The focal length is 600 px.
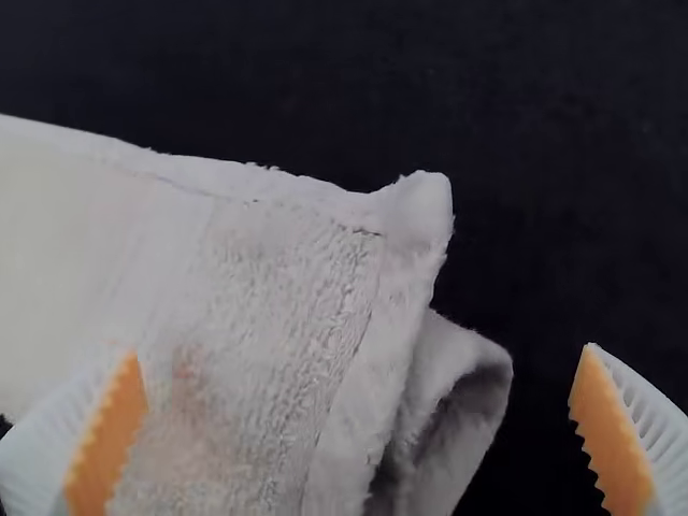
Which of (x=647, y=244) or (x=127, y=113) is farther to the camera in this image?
(x=127, y=113)

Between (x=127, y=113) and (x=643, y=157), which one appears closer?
(x=643, y=157)

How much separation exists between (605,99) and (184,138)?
131 millimetres

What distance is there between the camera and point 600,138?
136 mm

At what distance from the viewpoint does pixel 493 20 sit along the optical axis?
15.8 centimetres

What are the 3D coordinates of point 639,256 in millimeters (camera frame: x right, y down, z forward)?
(67, -3, 123)

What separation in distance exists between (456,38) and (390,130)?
0.121 ft

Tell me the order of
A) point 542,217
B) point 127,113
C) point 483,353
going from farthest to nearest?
point 127,113
point 542,217
point 483,353

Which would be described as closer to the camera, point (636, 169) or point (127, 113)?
point (636, 169)

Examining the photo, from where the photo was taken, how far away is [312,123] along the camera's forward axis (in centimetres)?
16.8

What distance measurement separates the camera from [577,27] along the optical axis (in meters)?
0.148

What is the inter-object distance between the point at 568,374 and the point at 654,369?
2.1 centimetres

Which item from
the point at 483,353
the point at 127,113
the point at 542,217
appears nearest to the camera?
the point at 483,353

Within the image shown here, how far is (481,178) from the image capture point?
14.4 cm

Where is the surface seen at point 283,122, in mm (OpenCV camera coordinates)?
(-21, -44, 172)

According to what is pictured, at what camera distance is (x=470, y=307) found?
0.135 metres

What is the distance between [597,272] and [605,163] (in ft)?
0.095

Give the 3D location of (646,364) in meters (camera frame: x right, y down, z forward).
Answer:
(0.065, 0.021, 0.115)

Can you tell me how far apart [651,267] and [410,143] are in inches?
2.82

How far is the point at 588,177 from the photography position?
0.134 m

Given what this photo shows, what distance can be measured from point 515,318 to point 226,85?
0.121 m

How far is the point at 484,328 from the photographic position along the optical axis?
132mm

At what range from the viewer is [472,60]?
15.6 cm
